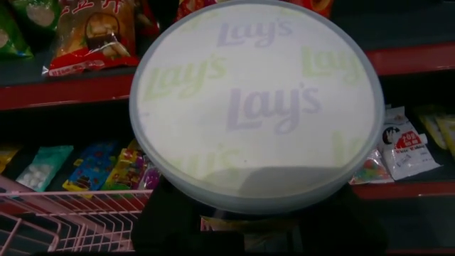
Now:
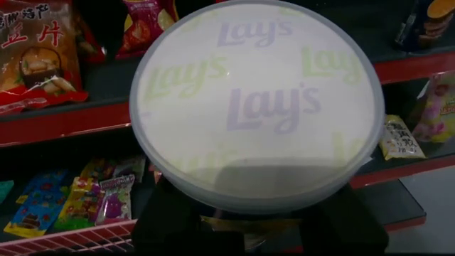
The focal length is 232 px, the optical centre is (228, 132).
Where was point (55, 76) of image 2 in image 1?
[113, 41]
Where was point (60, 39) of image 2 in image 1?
[121, 7]
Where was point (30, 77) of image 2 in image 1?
[92, 40]
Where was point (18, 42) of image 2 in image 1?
[86, 8]
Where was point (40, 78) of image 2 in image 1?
[100, 41]
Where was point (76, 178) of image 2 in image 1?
[123, 150]
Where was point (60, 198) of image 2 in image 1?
[109, 165]
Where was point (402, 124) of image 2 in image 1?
out of view
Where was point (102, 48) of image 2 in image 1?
[157, 22]
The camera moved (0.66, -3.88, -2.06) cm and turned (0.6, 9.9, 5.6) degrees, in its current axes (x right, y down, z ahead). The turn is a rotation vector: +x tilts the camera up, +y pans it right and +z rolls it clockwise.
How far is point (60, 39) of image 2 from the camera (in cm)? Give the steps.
Match in image 1: (121, 7)
Lens distortion: small
Without the rotation = (121, 7) rotated by (-0.6, -9.9, -5.6) degrees = (55, 11)
Shift in y = 11 − 39 = -28 px
Pixels from centre = 11 − 132 = -121 px
Depth = (focal length × move down − pixels from centre × move ahead) ÷ shift = (232 × (-3.88) − (-121) × (-2.06)) ÷ (-28) = (-900.16 − 249.26) ÷ (-28) = -1149.42 ÷ (-28) = 41.1 cm
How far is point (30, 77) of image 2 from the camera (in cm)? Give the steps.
Match in image 1: (92, 40)
Lens distortion: small
Without the rotation = (92, 40) rotated by (-0.6, -9.9, -5.6) degrees = (22, 48)
Shift in y = 48 − 77 = -29 px
Pixels from centre = 48 − 132 = -84 px
Depth = (focal length × move down − pixels from centre × move ahead) ÷ shift = (232 × (-3.88) − (-84) × (-2.06)) ÷ (-29) = (-900.16 − 173.04) ÷ (-29) = -1073.2 ÷ (-29) = 37.0 cm
